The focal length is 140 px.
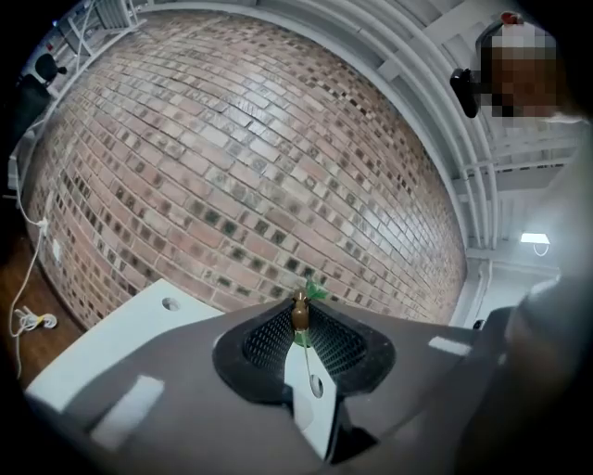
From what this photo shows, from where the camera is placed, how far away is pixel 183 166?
371 millimetres

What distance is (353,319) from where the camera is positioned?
0.07 m

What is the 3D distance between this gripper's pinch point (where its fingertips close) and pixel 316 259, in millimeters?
442

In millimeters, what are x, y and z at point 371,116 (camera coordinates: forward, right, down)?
(614, 426, -689)

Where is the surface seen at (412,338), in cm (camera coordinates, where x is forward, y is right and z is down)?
(4.2, 5.0, 4.5)

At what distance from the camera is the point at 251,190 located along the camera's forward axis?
452 mm

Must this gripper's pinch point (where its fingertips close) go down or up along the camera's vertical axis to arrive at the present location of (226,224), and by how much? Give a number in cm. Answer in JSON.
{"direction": "up", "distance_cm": 8.9}

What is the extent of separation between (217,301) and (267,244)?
0.910 ft

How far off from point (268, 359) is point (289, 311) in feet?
0.12

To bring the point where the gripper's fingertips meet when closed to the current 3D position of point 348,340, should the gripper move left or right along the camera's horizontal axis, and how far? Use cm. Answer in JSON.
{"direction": "right", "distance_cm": 1.8}

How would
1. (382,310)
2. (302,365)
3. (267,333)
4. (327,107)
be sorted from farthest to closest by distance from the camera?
(382,310) → (327,107) → (302,365) → (267,333)

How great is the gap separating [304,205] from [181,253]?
46.8cm

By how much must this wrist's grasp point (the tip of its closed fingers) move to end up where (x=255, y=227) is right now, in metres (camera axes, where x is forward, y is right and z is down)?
(0.354, -0.153, -0.077)

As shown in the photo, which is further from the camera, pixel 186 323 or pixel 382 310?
pixel 382 310

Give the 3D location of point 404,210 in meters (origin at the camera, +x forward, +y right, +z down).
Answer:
(0.716, 0.639, -0.148)

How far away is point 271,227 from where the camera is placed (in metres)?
0.48

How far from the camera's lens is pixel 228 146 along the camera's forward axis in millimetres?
413

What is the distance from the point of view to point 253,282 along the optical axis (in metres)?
0.47

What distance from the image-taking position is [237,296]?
45.7 centimetres

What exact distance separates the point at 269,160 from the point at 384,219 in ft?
2.01

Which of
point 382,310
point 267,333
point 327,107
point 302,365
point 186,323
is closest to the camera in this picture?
point 267,333

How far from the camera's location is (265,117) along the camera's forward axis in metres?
0.44

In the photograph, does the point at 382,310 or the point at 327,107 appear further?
the point at 382,310

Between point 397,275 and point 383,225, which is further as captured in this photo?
point 397,275

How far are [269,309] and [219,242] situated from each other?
0.42 metres

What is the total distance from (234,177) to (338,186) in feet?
1.33

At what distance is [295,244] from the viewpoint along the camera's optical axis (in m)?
0.51
